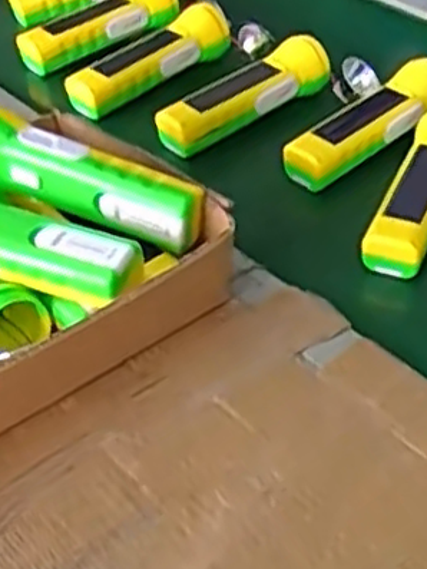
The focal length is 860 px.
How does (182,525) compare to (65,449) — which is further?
(65,449)

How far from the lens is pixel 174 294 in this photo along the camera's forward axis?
0.529 m

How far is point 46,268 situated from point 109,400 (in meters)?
0.087

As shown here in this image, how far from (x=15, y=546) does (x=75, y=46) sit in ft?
1.822

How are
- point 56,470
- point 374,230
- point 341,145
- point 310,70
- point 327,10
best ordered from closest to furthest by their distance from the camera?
point 56,470 < point 374,230 < point 341,145 < point 310,70 < point 327,10

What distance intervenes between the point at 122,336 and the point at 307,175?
23.9cm

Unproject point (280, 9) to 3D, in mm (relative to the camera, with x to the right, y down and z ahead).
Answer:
(78, -318, 1014)

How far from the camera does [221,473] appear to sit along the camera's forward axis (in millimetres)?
477

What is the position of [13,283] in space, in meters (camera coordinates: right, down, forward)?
(-0.119, 0.000, 0.528)

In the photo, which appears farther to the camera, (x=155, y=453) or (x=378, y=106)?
(x=378, y=106)

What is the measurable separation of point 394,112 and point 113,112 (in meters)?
0.264

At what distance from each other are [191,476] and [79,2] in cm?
62.6

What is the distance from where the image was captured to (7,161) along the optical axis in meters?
0.579

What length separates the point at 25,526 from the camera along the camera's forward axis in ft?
1.520

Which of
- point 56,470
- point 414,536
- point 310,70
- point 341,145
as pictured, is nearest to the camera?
point 414,536

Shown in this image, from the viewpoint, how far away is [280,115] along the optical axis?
0.766m

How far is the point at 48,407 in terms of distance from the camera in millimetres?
523

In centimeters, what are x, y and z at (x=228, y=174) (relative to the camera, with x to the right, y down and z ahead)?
(1.3, -9.3, 73.8)

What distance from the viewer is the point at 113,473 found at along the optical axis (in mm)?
484

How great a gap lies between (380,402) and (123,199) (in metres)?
0.203

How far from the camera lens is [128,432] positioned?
0.507 meters

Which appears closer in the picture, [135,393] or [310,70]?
[135,393]

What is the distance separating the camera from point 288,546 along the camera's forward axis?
1.443 feet
